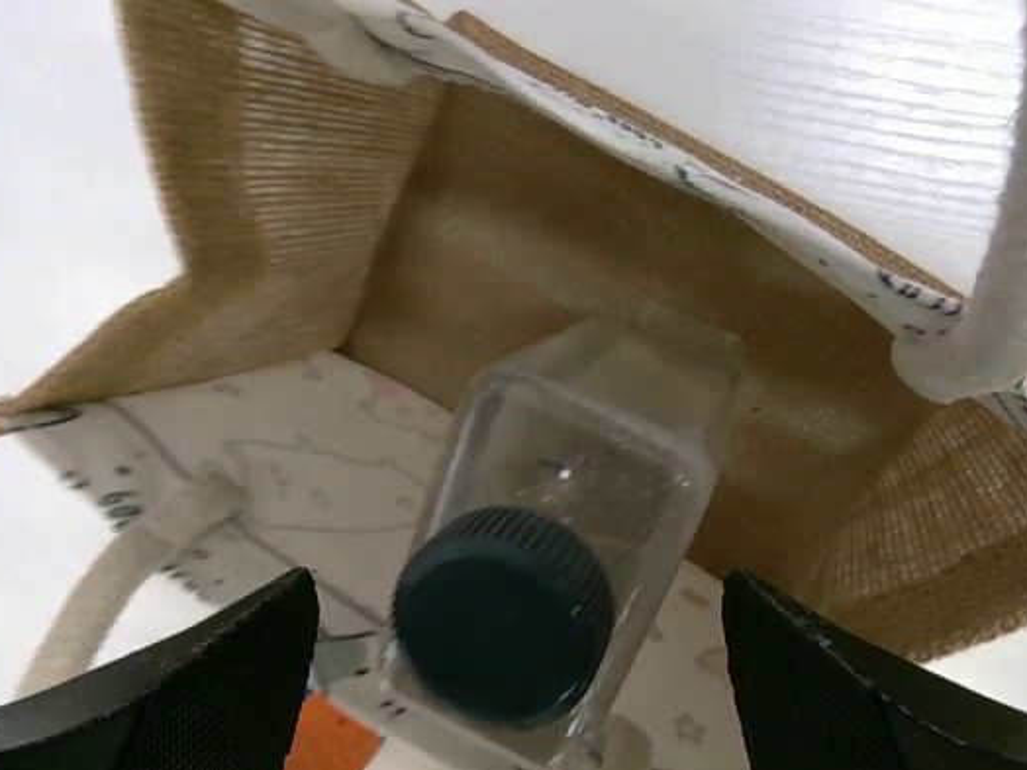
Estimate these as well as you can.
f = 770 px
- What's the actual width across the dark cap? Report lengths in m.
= 0.034
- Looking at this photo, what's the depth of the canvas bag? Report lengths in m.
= 0.284
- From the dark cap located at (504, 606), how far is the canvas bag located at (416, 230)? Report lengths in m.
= 0.205
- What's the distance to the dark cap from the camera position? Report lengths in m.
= 0.117
